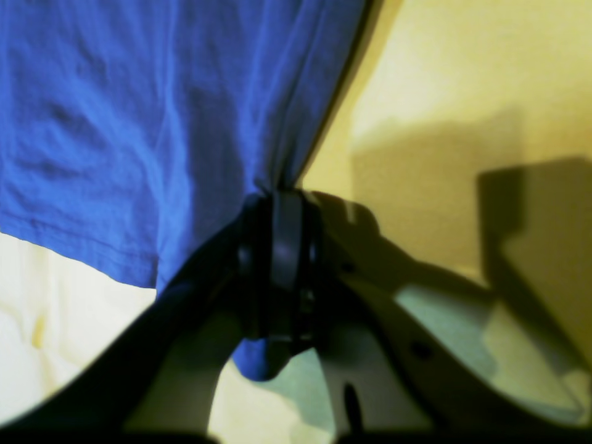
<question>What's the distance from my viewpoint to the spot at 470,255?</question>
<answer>3.7 in.</answer>
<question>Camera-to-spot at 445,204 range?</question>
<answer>3.7 in.</answer>
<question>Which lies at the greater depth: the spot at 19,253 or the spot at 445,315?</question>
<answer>The spot at 19,253.</answer>
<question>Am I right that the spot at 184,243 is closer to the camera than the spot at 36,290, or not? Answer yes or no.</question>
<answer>Yes.</answer>
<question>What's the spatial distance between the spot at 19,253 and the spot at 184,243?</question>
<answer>6.9 in.</answer>
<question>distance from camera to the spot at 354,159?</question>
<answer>4.1 in.</answer>
